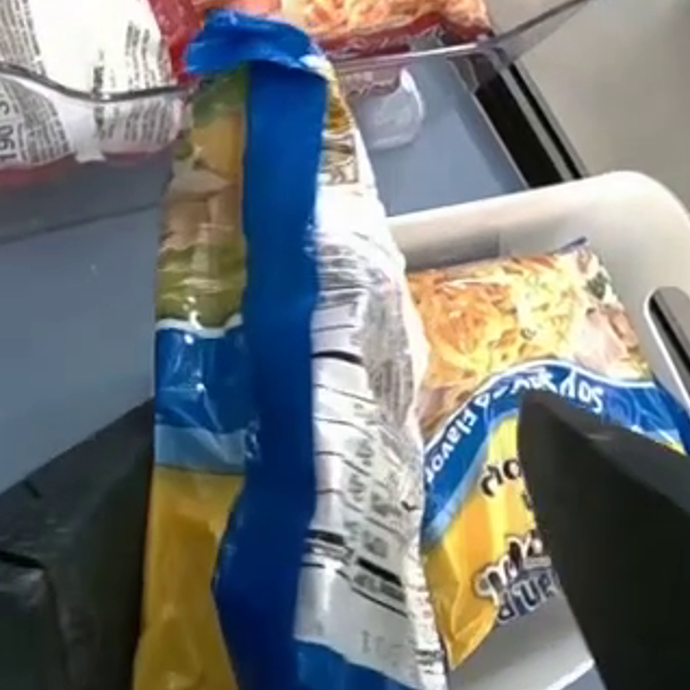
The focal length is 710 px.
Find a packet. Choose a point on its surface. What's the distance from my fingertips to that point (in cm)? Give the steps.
Where the fingertips would meet: pixel (373, 430), depth ≈ 10.9 cm
Packet: pixel (287, 495), depth ≈ 7.9 cm
Forward = object depth − fingertip depth = 7.9 − 10.9 = -3.0 cm
Right of the fingertips ≈ -1.3 cm
Down from the fingertips ≈ 0.2 cm
Straight-line distance = √(forward² + right² + down²) = √((-3.0)² + (-1.3)² + 0.2²) = 3.3 cm
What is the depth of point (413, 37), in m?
0.257
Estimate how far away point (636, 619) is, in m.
0.078
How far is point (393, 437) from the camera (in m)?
0.087
